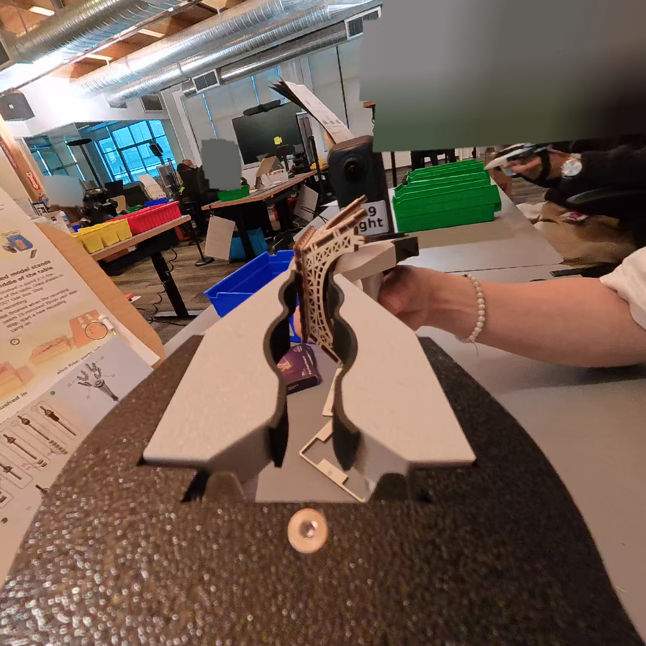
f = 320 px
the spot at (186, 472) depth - 2.5in.
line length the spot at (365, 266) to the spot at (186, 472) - 5.3in.
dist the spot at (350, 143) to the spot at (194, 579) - 11.4in.
